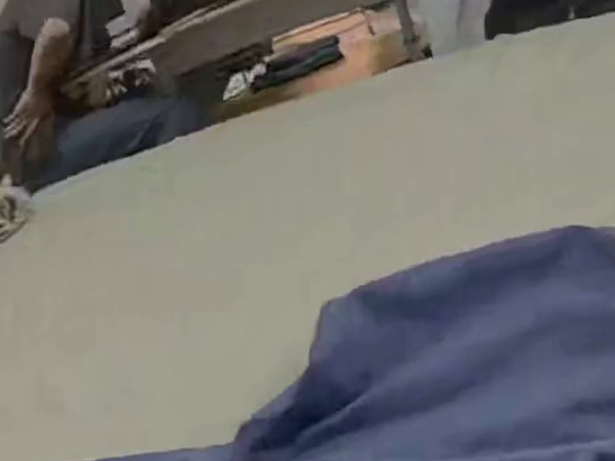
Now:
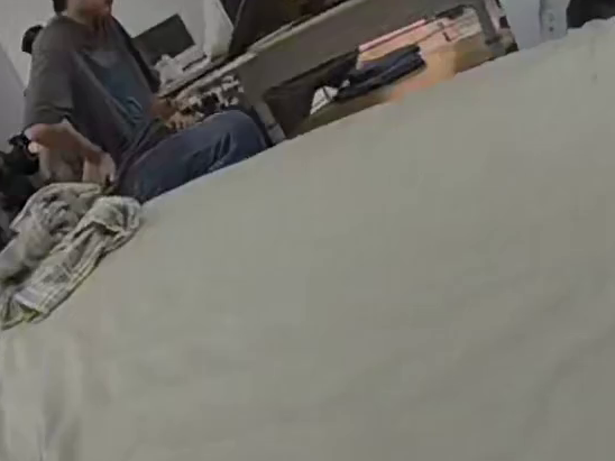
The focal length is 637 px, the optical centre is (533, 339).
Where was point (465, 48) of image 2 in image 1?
[386, 45]
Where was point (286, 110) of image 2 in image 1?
[201, 95]
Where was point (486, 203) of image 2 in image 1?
[346, 246]
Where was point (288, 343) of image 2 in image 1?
[126, 393]
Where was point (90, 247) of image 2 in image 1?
out of view
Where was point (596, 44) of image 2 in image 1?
[504, 61]
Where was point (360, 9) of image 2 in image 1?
out of view
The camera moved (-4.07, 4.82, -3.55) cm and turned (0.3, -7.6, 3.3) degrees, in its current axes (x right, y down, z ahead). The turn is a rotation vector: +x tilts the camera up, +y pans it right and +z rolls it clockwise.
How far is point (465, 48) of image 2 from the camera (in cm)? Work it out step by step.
Same point in image 1: (386, 45)
Lens distortion: too large to triangulate
Depth by eye ≈ 178.3 cm
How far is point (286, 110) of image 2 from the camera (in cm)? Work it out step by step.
Same point in image 1: (201, 95)
Lens distortion: too large to triangulate
Depth by eye ≈ 186.1 cm
